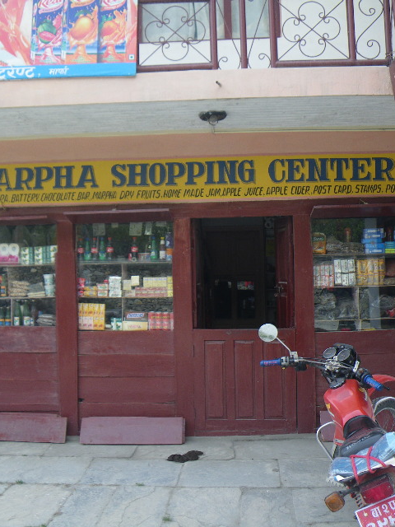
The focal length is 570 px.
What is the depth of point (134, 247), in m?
5.453
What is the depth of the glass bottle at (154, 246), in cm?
547.6
